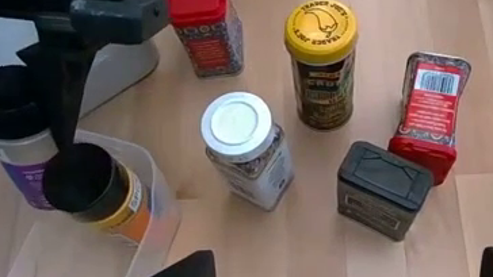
[request] If you crop this photo a little at a time from the bottom edge, which of the orange label at (x=100, y=196) or the red-lidded jar at (x=201, y=14) gets cut off first?
[reply] the orange label
[request] Which horizontal direction in the camera image points from the orange label at (x=100, y=196) toward the red-lidded jar at (x=201, y=14): right or left?
[reply] right
[request] If this photo were rotated 180 degrees, which would then sit nearer the top edge, the red-lidded jar at (x=201, y=14) or the orange label at (x=100, y=196)?
[reply] the orange label
[request] To move the orange label at (x=100, y=196) off the picture by the shortest route, should it be slid right or left?
[reply] left
